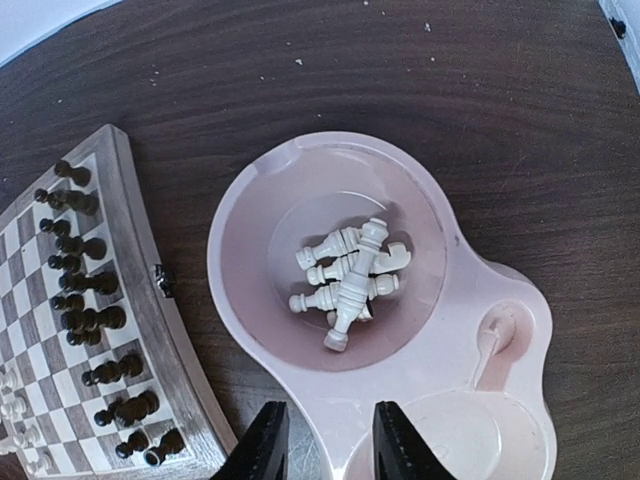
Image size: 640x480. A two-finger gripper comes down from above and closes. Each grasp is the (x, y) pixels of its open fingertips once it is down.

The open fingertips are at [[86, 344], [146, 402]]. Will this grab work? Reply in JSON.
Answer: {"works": false, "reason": "blocked"}

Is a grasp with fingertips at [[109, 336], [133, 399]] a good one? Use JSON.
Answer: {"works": false, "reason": "blocked"}

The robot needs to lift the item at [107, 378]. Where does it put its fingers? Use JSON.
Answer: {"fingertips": [[106, 349], [126, 394]]}

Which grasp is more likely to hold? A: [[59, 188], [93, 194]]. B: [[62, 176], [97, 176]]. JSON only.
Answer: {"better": "B", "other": "blocked"}

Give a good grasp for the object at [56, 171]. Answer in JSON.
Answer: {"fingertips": [[74, 196], [81, 154]]}

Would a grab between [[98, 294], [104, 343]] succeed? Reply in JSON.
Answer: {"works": true}

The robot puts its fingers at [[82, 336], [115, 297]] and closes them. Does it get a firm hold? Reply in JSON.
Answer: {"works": true}

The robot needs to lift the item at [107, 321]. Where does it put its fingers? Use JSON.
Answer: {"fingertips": [[92, 297], [104, 340]]}

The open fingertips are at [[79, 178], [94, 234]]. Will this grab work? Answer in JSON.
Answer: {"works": false, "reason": "blocked"}

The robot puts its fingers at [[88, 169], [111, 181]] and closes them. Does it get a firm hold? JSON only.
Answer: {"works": false, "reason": "misses"}

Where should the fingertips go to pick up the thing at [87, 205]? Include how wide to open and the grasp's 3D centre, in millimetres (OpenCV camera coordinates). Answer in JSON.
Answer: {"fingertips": [[86, 220], [88, 186]], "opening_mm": 27, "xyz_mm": [-183, -26, 217]}

